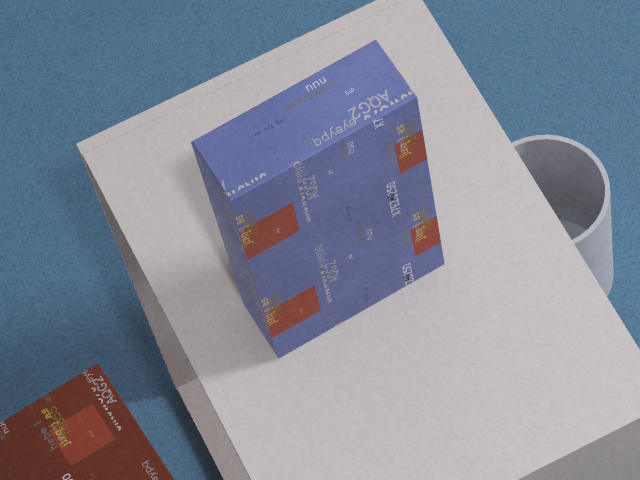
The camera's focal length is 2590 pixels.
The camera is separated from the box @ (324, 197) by 1.13 meters.
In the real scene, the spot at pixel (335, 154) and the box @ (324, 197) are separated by 0.03 meters, point to point.
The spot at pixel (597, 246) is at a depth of 1.48 meters.
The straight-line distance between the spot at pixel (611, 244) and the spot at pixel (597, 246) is 0.04 meters.
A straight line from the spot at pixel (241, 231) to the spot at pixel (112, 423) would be 0.38 meters long.
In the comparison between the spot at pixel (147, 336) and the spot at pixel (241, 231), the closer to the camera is the spot at pixel (241, 231).
